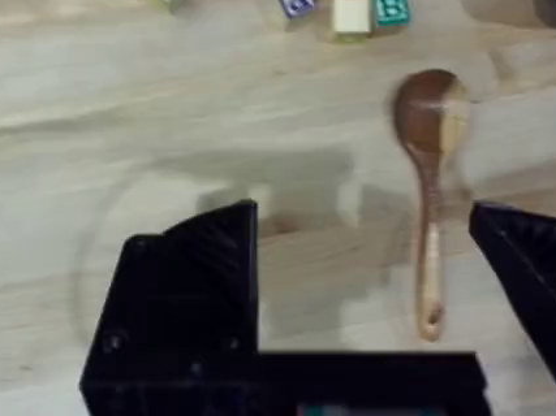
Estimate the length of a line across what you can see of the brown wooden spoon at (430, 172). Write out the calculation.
Actual size ≈ 23.8 cm
Edge pixels: (430, 70), (430, 339)
Size in pixels = 339 - 70 = 269 px
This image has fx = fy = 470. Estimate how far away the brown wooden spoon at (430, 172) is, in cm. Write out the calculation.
Depth = focal length * actual size / size in pixels = 470 * 23.8 / 269 = 41.6 cm
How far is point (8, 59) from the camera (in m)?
0.426
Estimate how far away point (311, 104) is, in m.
0.434
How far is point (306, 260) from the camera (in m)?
0.425
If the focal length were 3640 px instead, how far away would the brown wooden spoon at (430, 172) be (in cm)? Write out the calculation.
Depth = focal length * actual size / size in pixels = 3640 * 23.8 / 269 = 322.1 cm
